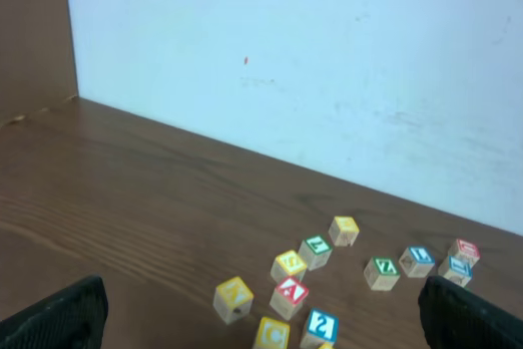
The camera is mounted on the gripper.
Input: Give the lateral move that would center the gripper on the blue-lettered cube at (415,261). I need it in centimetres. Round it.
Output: Right: 21 cm.
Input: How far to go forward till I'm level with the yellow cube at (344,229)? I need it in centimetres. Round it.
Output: 31 cm.
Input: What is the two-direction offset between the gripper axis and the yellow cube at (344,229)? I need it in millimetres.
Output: Right: 118 mm, down: 194 mm.
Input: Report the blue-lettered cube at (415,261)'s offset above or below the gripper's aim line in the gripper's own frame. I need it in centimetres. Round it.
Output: Down: 22 cm.
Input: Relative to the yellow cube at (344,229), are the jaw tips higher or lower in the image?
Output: Lower.
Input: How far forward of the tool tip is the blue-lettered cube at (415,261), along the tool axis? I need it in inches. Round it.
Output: 11 in.
